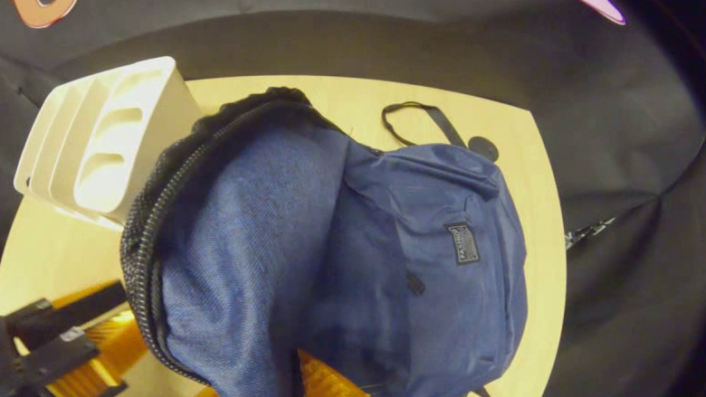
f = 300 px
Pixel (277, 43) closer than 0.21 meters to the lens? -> Nope.
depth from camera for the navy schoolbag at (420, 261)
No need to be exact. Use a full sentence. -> In camera coordinates, the navy schoolbag at (420, 261) has a depth of 0.33 meters.
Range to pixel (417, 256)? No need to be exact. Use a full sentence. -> Pixel (417, 256) sits 0.33 meters from the camera.
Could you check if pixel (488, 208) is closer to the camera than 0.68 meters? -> Yep.
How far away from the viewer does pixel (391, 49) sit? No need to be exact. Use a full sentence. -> The camera depth at pixel (391, 49) is 0.46 meters.
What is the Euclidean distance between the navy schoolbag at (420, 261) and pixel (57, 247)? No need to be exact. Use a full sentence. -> The actual distance between the navy schoolbag at (420, 261) and pixel (57, 247) is close to 0.71 meters.
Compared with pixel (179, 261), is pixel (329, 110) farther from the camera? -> Yep.
